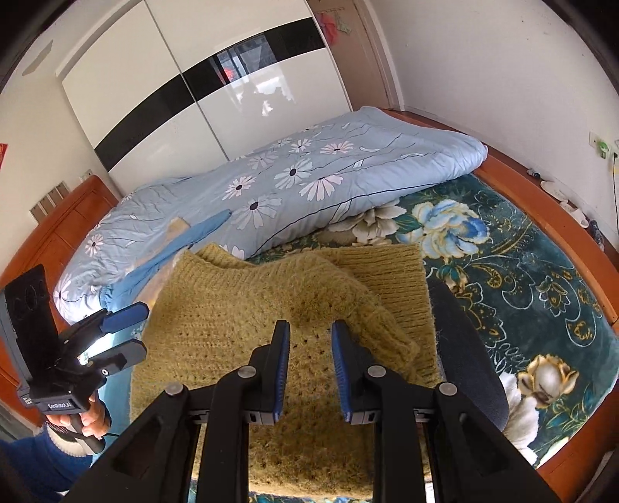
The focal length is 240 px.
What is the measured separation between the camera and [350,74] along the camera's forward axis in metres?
2.394

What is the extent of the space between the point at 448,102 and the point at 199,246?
8.461 feet

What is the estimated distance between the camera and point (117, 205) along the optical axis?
1268mm

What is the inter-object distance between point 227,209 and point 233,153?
108.9 centimetres

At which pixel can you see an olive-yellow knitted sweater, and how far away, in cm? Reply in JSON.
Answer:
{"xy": [248, 310], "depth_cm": 17.4}

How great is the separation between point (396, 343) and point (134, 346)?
0.583 ft

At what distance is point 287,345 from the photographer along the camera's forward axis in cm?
9.8

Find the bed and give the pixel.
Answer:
(542,271)

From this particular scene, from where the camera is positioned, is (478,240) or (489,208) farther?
(489,208)

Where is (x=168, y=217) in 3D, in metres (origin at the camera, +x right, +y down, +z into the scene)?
(-0.795, -0.275, 1.154)

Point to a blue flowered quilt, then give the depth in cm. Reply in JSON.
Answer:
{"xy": [310, 182], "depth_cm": 63.1}

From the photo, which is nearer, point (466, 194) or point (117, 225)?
point (466, 194)

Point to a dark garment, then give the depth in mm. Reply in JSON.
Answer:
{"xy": [464, 341], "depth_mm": 207}

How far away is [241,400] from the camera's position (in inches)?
2.53

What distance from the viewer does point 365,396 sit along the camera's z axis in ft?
0.237

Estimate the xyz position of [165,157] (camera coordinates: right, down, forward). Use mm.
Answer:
(-1164, -881, 1523)

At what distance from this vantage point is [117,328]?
17.3cm

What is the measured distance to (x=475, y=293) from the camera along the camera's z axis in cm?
32.4

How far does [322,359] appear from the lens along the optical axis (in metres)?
0.124

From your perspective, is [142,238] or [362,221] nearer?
[362,221]

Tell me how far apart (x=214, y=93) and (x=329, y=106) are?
2.871ft
